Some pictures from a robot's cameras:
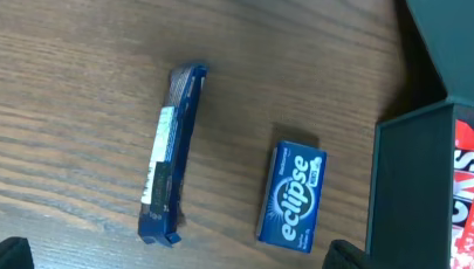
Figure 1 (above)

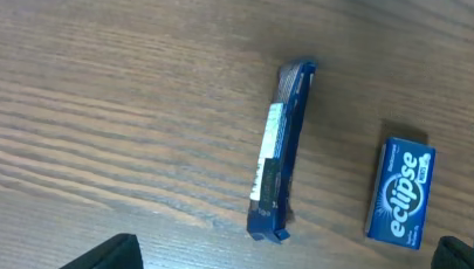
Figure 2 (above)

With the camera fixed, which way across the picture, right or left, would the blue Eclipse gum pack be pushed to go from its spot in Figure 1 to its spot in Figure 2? right
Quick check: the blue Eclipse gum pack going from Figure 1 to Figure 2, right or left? right
